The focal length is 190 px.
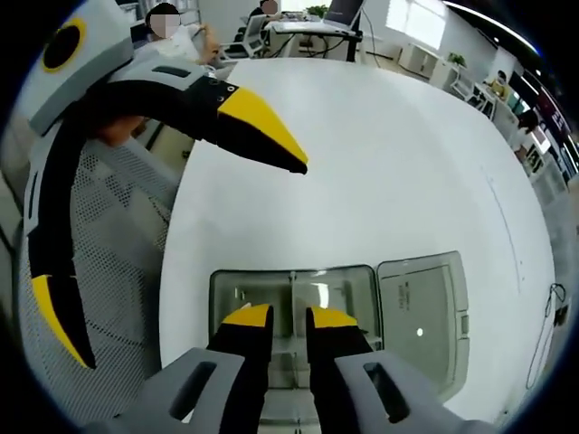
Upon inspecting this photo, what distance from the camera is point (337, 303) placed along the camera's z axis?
0.155 m

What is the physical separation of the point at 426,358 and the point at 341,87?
475 mm

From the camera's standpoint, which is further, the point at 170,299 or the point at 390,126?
the point at 390,126

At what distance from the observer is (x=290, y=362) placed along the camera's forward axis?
0.131 metres

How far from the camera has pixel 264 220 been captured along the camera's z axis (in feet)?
0.632

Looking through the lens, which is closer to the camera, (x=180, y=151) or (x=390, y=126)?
(x=390, y=126)

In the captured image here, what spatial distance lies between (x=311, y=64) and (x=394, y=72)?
0.320 m

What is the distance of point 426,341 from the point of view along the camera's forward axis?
4.36 inches

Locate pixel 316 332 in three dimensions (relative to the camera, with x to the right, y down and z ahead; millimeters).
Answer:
(11, 49, 73)

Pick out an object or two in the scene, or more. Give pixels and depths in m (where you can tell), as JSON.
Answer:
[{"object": "thin clear divider", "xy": [291, 291]}, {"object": "open plastic box", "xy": [263, 291], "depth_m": 0.159}]

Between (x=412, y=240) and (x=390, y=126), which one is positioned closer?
(x=412, y=240)

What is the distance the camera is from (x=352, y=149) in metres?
0.239

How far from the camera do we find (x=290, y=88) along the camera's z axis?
1.061 feet

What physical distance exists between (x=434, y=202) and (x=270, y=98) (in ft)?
1.062

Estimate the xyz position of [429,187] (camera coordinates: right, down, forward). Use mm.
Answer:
(196, -47, 215)

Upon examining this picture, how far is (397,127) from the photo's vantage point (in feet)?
0.893

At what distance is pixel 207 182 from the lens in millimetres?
215

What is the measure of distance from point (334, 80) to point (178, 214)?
0.430 m
